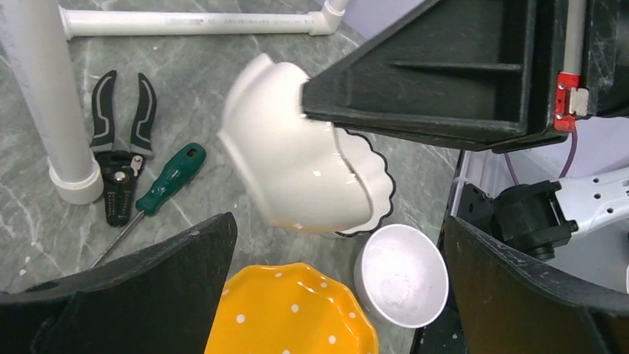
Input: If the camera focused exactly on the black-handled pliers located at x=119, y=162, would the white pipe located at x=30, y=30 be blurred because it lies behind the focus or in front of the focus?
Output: in front of the focus
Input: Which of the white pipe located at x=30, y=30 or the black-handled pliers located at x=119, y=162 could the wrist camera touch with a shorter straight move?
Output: the white pipe
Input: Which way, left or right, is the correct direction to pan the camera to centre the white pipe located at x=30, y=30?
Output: left
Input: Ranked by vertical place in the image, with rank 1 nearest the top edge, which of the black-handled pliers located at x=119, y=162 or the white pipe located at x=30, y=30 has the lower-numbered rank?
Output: the white pipe
